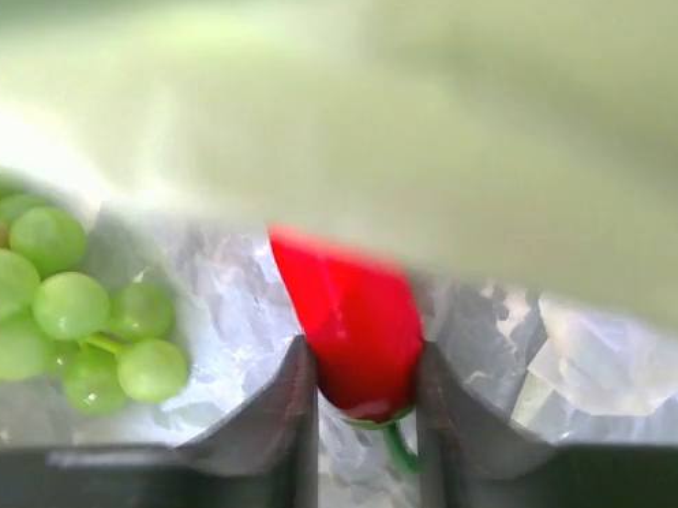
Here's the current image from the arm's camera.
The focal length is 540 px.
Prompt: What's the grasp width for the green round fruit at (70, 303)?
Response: 25 millimeters.

